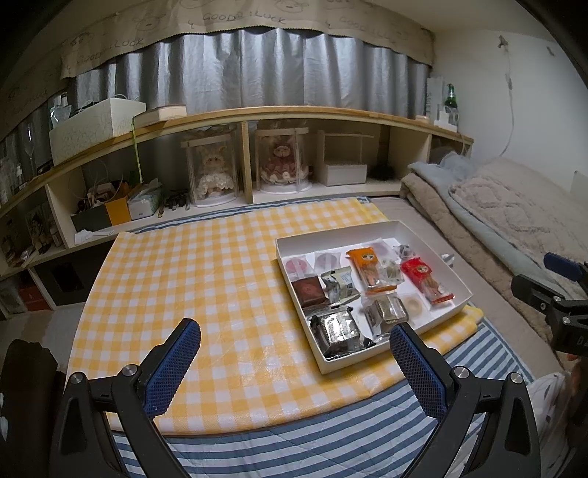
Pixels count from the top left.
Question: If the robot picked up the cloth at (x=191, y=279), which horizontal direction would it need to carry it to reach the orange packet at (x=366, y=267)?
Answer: right

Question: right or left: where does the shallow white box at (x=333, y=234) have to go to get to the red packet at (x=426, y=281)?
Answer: right

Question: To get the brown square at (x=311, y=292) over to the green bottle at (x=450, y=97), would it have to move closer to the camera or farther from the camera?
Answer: farther

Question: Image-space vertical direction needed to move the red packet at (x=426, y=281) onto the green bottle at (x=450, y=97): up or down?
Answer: up

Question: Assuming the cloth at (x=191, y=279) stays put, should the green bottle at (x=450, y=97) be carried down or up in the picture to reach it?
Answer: down

